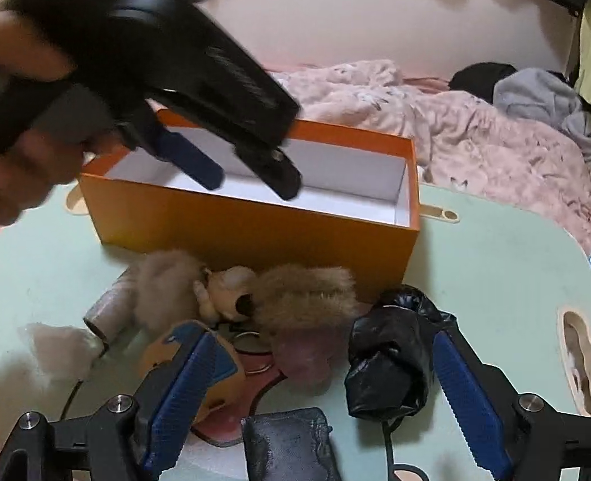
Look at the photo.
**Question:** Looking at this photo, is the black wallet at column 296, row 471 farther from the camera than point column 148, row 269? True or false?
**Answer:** False

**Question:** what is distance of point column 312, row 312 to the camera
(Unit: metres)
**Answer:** 0.178 m

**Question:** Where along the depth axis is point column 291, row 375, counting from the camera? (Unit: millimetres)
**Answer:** 180 mm

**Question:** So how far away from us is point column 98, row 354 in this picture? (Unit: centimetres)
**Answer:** 18.2 cm

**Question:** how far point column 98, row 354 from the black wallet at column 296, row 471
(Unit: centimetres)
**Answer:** 14.0 cm

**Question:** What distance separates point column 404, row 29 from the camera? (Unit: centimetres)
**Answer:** 115.1 cm

